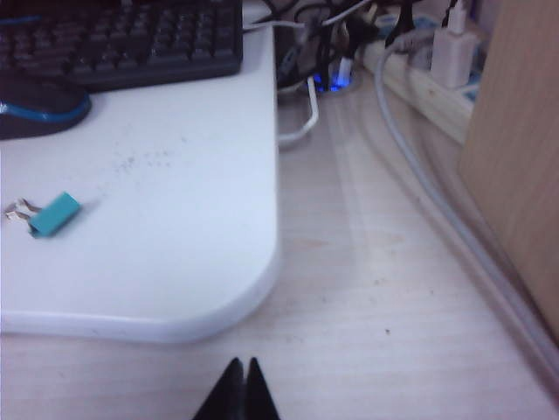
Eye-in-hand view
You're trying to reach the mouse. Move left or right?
left
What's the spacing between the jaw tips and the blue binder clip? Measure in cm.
17
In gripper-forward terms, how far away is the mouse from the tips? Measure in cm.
22
